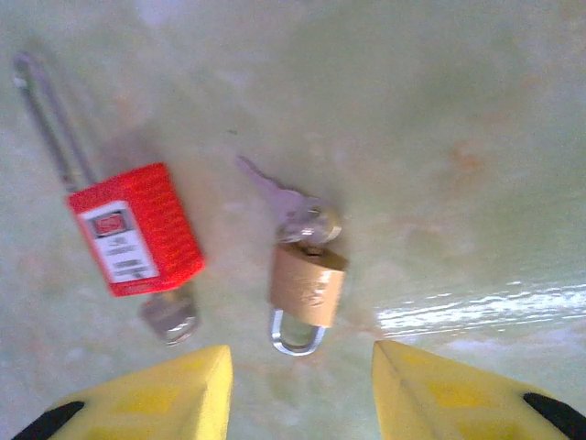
I want to know how far the long open shackle at pixel (50, 119) is from the surface at (476, 216). (in centimeters) A rough figure will do. Say it as you would aloud. Seventeen centimetres.
Determine the distance from the small brass padlock at pixel (309, 284) to the red padlock at pixel (135, 229). (in centimeters) A rough figure will do. Say it as you would aloud. Six centimetres.
The key at pixel (169, 319) to the surface at (28, 127), how far in centimeters? A rough figure will do. Say it as you would aloud. Eleven centimetres.
